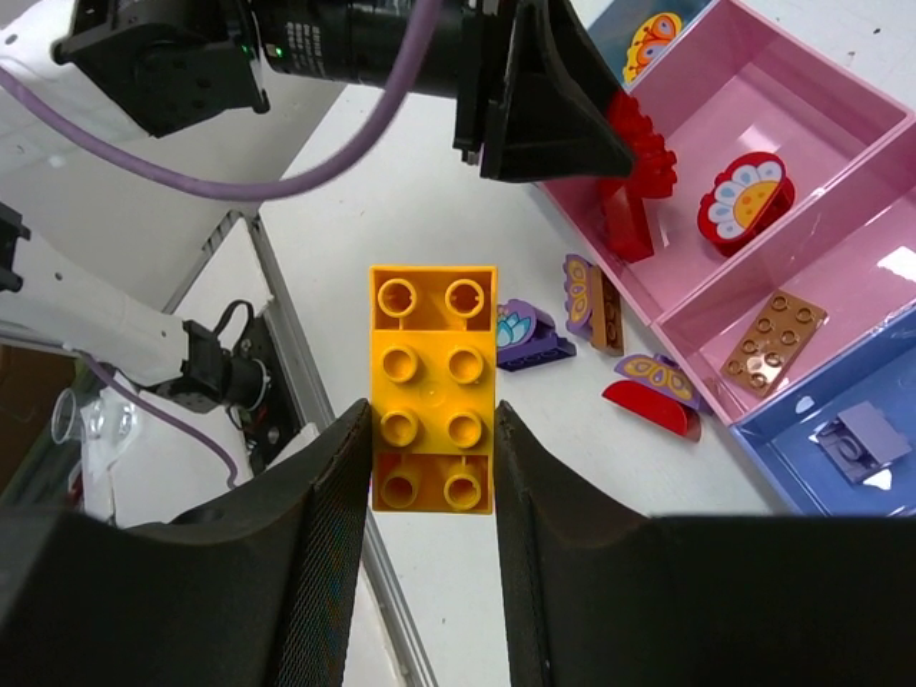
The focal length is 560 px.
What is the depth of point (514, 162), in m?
0.310
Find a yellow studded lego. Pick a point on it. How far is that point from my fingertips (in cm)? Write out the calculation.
Where the fingertips would meet: at (434, 414), depth ≈ 14.9 cm
Yellow studded lego: at (434, 314), depth ≈ 13.6 cm
Ahead = object depth − fingertip depth = 13.6 − 14.9 = -1.3 cm
Right of the fingertips ≈ 0.0 cm
Down from the fingertips ≈ -2.6 cm
Total distance = √(ahead² + right² + down²) = √((-1.3)² + 0.0² + (-2.6)²) = 2.9 cm
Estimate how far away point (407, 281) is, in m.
0.133
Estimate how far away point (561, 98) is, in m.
0.279
